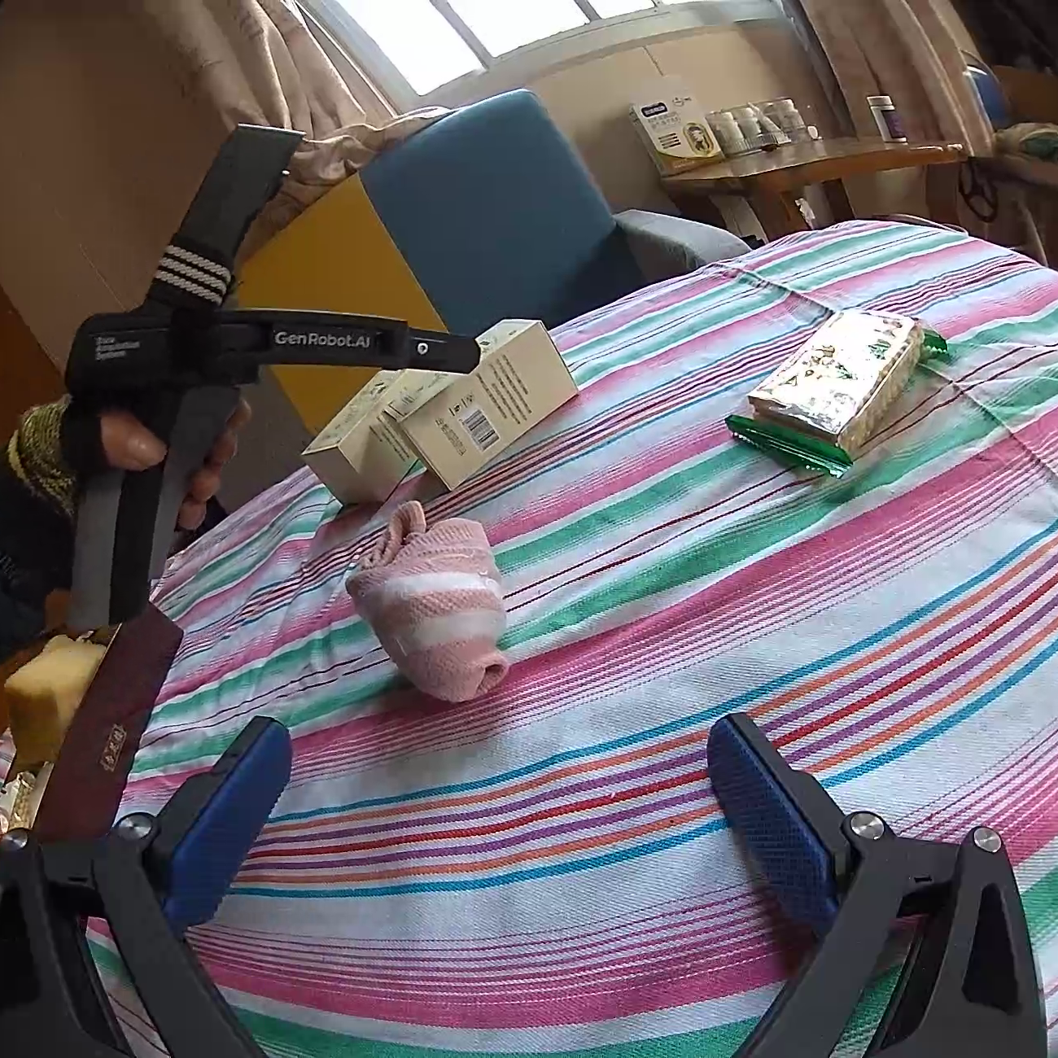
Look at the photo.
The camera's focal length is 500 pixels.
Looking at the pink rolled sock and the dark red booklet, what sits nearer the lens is the pink rolled sock.
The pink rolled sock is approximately 4.6 centimeters in width.
